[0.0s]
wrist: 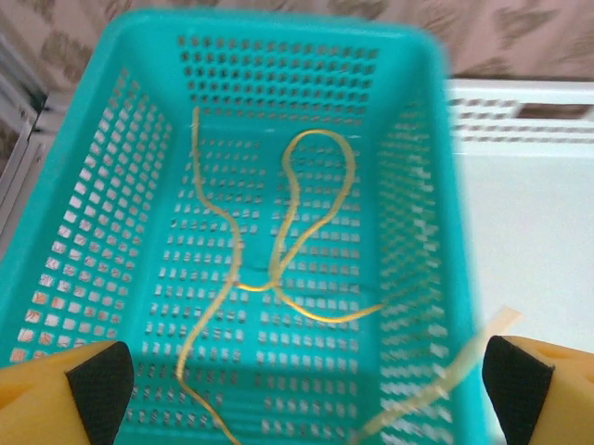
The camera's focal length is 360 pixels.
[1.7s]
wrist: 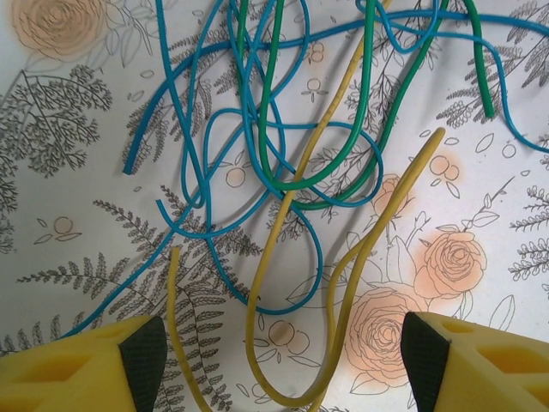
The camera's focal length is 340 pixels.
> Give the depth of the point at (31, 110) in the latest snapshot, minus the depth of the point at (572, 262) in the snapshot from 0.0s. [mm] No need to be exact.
-177
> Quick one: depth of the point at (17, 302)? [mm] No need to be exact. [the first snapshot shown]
196
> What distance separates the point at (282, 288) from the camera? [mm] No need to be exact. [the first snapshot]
300
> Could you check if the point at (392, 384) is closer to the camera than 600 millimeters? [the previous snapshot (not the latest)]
Yes.
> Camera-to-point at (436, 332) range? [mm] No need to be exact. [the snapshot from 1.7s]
76
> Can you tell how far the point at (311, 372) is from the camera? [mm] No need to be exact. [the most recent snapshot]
136
